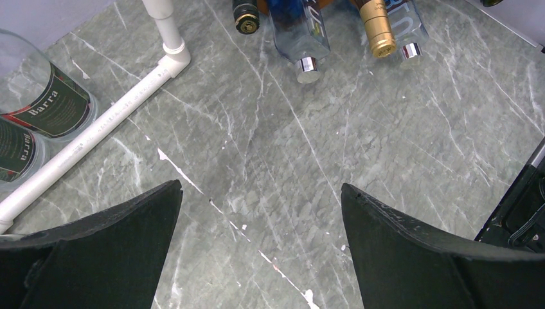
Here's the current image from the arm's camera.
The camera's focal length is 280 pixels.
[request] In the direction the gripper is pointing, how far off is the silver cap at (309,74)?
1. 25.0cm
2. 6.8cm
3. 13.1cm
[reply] 1.
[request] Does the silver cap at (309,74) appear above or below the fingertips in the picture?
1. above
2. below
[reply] 1.
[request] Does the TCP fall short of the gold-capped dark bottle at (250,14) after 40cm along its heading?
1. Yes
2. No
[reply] 2.
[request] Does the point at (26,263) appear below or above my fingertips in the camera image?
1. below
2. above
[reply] 1.
